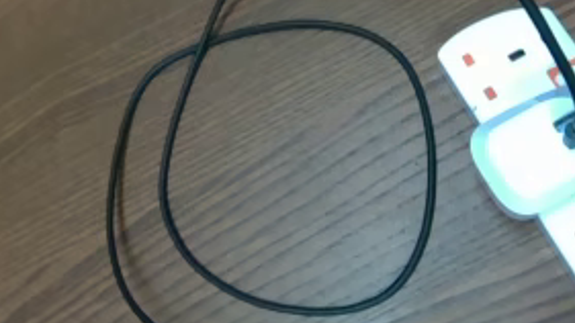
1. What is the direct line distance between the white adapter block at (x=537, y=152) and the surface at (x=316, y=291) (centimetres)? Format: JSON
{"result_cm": 14.7}
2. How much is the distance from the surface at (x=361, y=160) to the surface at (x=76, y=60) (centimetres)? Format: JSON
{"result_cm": 21.6}
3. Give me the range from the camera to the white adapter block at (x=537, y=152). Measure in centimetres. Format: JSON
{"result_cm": 31.3}
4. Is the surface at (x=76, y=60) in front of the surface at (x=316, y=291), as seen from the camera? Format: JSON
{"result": false}
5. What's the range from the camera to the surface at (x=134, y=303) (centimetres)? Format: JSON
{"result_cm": 40.2}
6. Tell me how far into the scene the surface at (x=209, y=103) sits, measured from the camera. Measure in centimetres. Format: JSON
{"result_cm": 42.8}
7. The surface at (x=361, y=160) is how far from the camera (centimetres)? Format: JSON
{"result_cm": 39.5}
